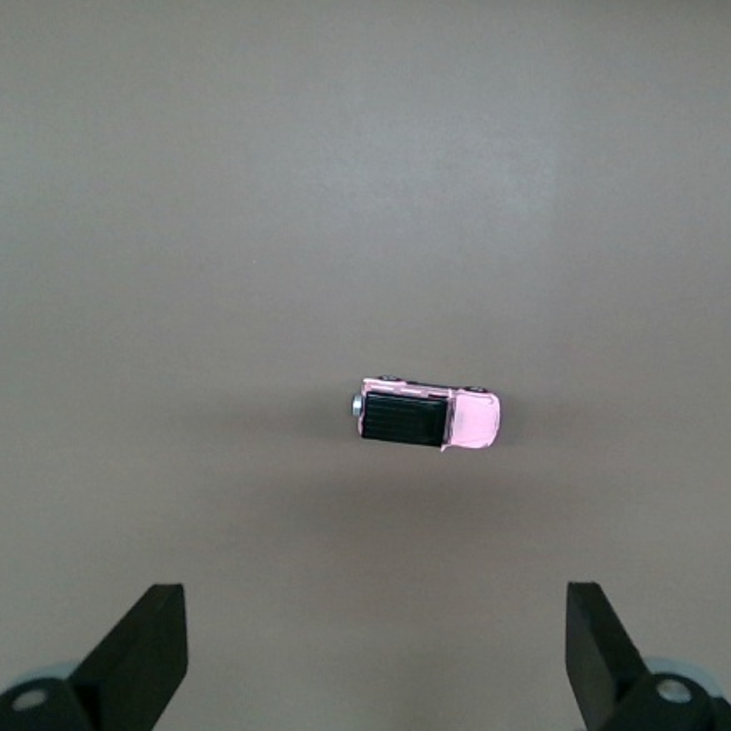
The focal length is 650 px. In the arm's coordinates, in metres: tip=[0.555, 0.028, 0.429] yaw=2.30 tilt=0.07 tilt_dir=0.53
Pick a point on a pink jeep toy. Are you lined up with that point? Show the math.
Pink jeep toy: pixel (427, 420)
Going straight down, the gripper lands at: (413, 347)
Offset right in the image ≈ 0.011 m
Offset up in the image ≈ -0.057 m
Image right, in the arm's axes = (cos(yaw), sin(yaw)) = (cos(2.30), sin(2.30)) = (-0.666, 0.746)
Image up, in the arm's axes = (-sin(yaw), cos(yaw)) = (-0.746, -0.666)
Move = offset right × image right + offset up × image up = 0.011 × (-0.666, 0.746) + (-0.057) × (-0.746, -0.666) = (0.035, 0.046) m
Goal = tip + move = (0.555, 0.028) + (0.035, 0.046) = (0.590, 0.074) m
Length of the move = √(0.035² + 0.046²) = 0.058 m
Lined up (within 0.02 m)? 0.058 ≥ 0.02, so no
